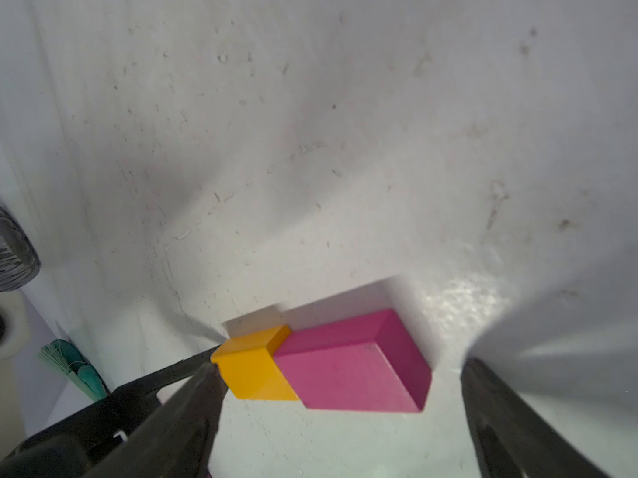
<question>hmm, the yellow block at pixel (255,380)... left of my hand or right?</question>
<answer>Left!</answer>
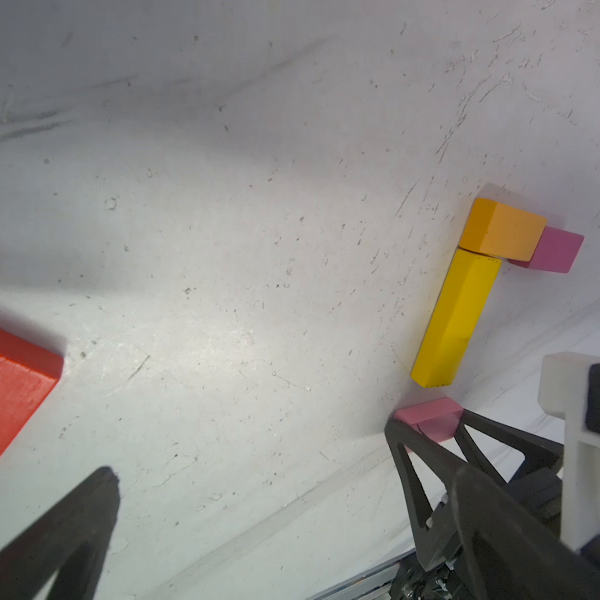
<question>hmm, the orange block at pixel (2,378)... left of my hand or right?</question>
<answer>Left!</answer>
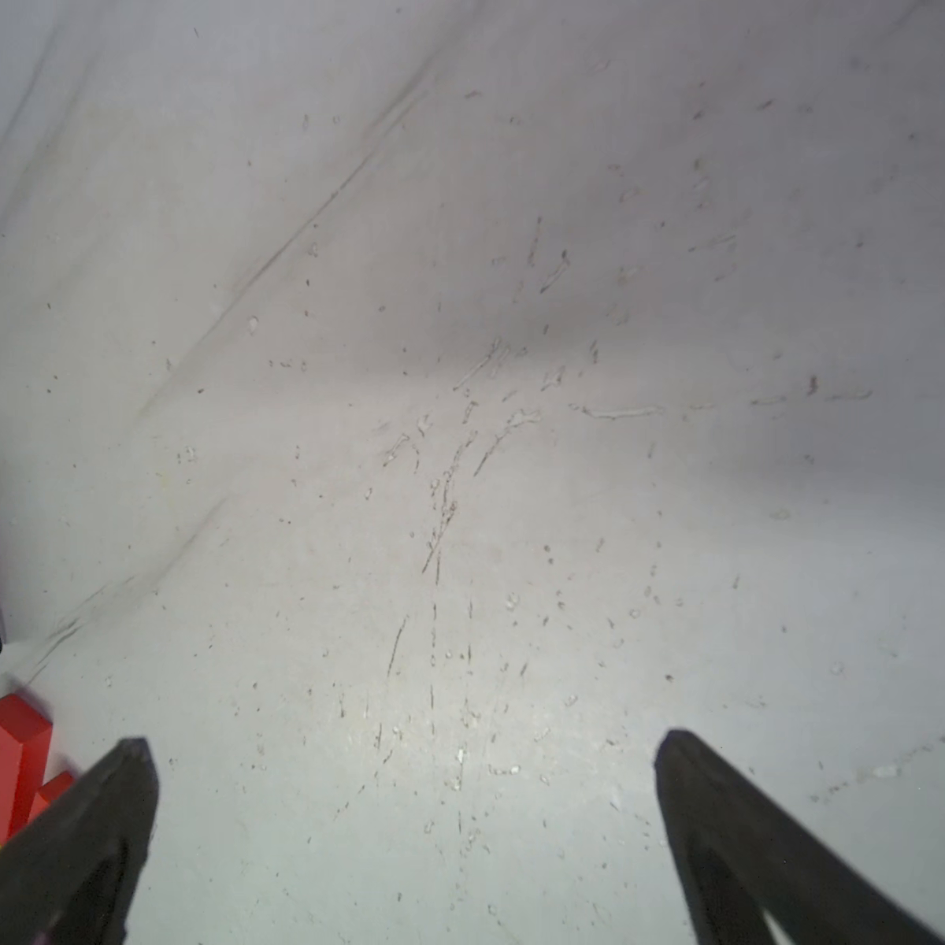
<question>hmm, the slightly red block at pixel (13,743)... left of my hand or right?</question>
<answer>Left!</answer>
